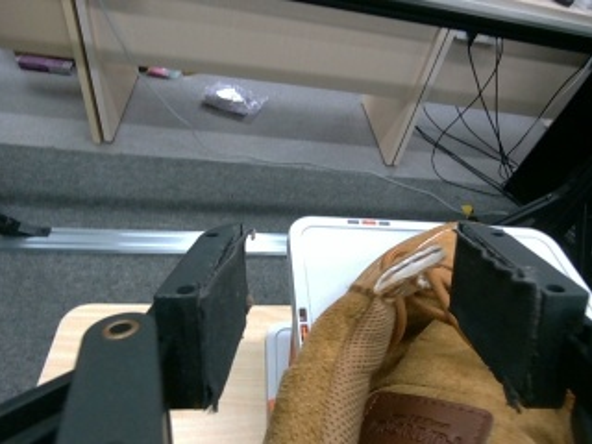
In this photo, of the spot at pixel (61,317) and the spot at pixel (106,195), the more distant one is the spot at pixel (106,195).
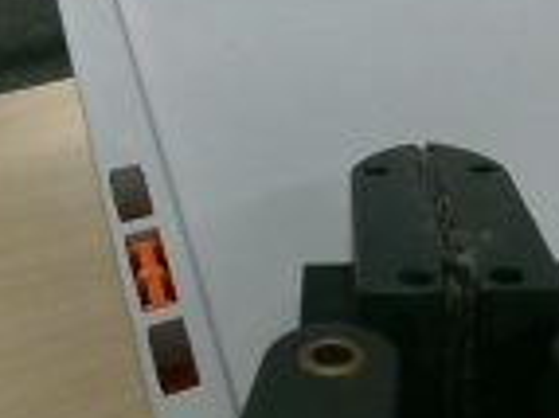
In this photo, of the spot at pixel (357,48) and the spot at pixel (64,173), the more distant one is the spot at pixel (64,173).
